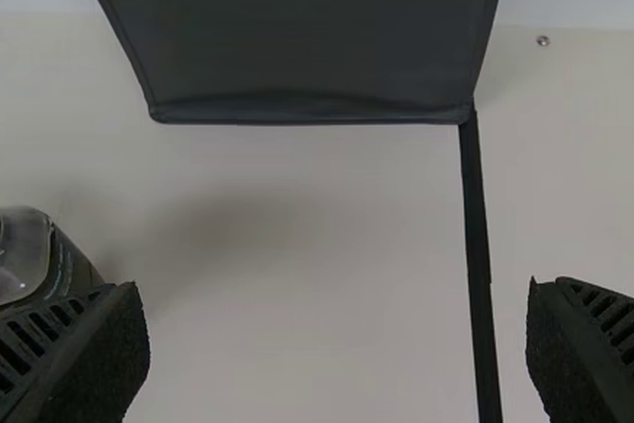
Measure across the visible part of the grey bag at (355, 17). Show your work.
Actual size ≈ 28.9 cm
Endpoints: (108, 17), (492, 17)
Size in the image = 492 - 108 = 384 px
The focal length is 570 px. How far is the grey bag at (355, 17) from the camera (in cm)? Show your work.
Depth = focal length · actual size / size in the image = 570 · 28.9 / 384 = 42.9 cm
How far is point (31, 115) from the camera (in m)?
0.523
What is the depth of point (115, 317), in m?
0.103
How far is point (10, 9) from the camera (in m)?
0.574
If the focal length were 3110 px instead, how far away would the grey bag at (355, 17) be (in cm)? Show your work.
Depth = focal length · actual size / size in the image = 3110 · 28.9 / 384 = 234.1 cm
